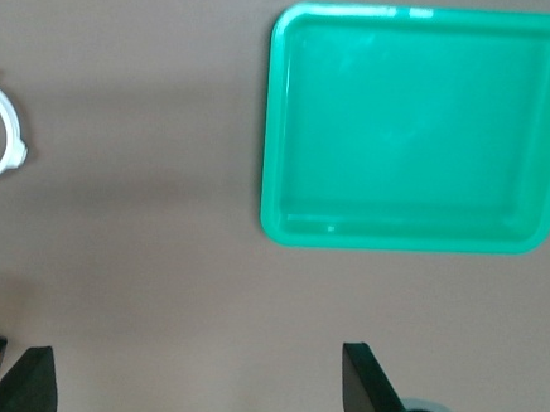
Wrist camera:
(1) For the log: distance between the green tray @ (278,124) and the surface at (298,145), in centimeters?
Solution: Close to 4.7 cm.
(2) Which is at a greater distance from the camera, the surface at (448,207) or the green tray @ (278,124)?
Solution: I'd go with the surface at (448,207).
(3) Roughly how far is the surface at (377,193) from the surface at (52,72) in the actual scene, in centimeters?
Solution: Around 39.0 cm.
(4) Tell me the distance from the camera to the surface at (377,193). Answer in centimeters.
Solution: That's 58.1 cm.
